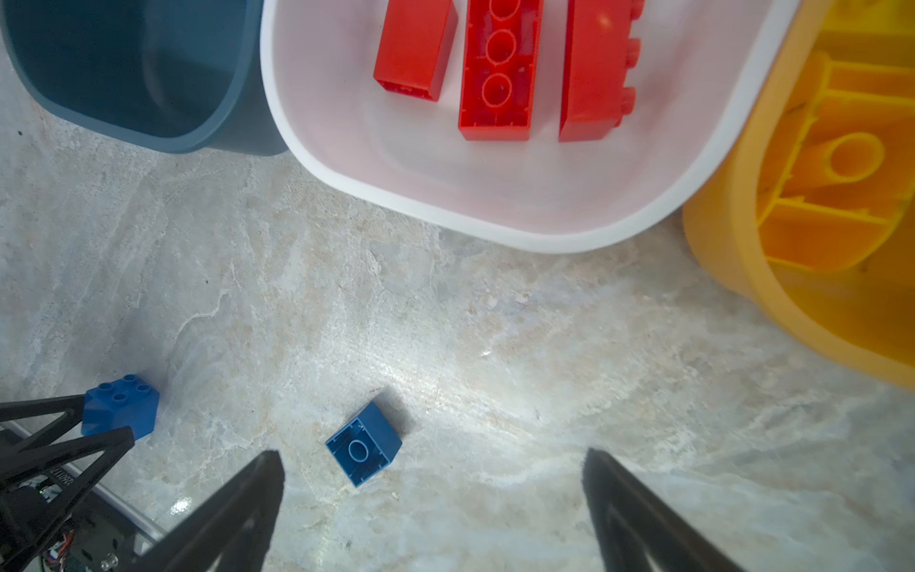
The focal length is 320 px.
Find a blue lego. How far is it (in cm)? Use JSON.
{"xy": [363, 445], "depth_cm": 19.0}
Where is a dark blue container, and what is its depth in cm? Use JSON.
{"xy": [147, 70], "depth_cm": 21.4}
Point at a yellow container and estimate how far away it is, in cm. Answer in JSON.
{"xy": [798, 223], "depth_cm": 10.7}
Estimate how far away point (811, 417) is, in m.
0.14
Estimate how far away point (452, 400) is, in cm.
19.3
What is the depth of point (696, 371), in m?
0.15
